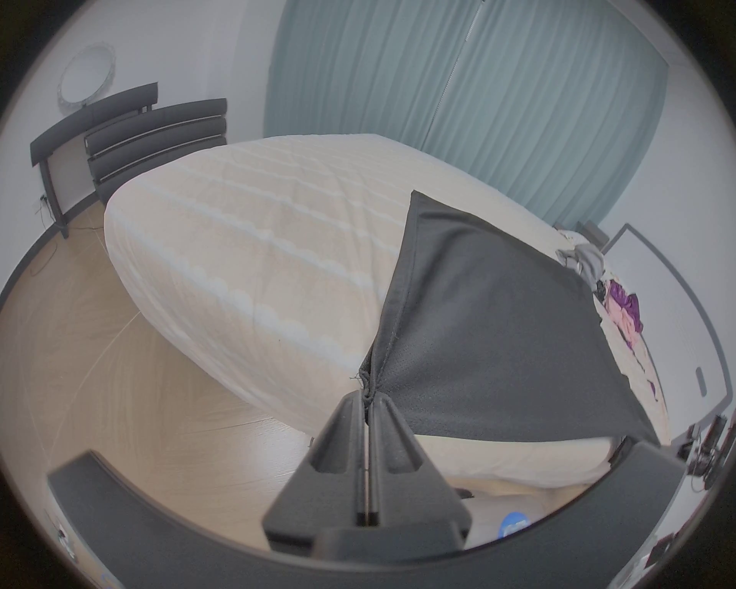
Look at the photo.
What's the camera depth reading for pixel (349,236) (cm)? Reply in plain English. The camera is 23.5 cm from pixel (349,236).
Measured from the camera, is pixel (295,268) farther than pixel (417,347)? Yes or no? Yes.
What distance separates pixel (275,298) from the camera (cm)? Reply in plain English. About 15.8 cm from the camera.
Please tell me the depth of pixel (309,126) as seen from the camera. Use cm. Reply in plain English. The depth is 147.0 cm.
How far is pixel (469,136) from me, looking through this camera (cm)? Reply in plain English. Estimated at 113.9 cm.
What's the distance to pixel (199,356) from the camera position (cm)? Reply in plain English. Around 24.9 cm.
